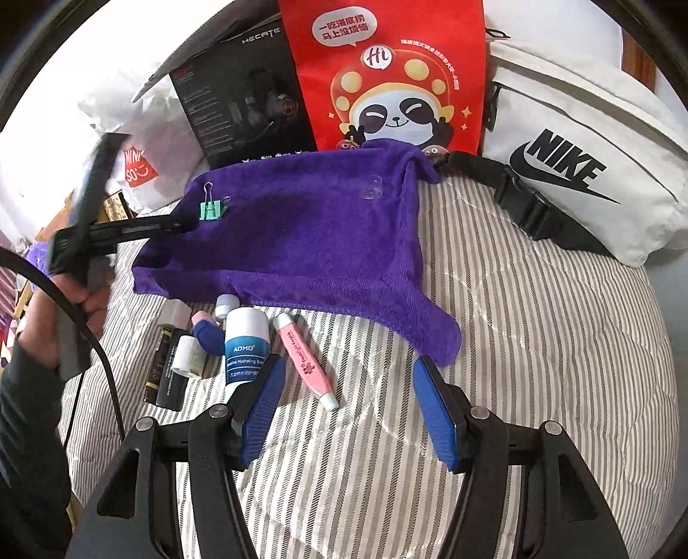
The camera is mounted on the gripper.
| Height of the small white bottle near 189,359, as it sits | 3 centimeters |
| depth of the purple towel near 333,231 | 26 centimeters |
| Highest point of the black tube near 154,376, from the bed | 2 centimeters |
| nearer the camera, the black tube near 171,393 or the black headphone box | the black tube |
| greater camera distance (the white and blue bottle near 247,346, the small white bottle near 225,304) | the small white bottle |
